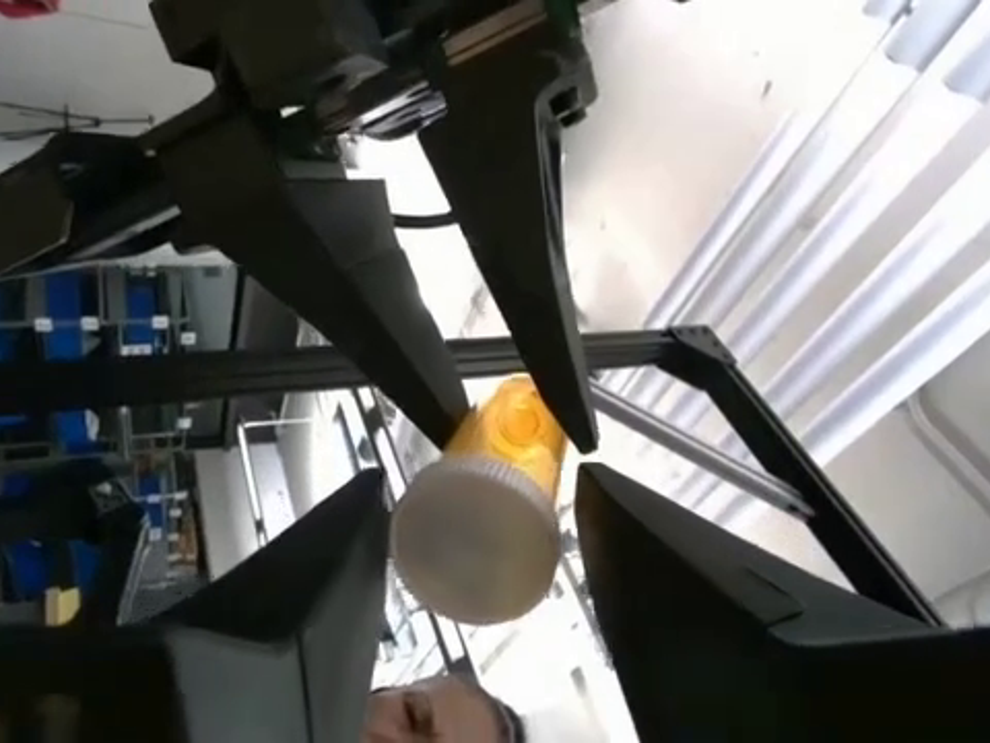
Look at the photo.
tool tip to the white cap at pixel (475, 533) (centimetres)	1.2
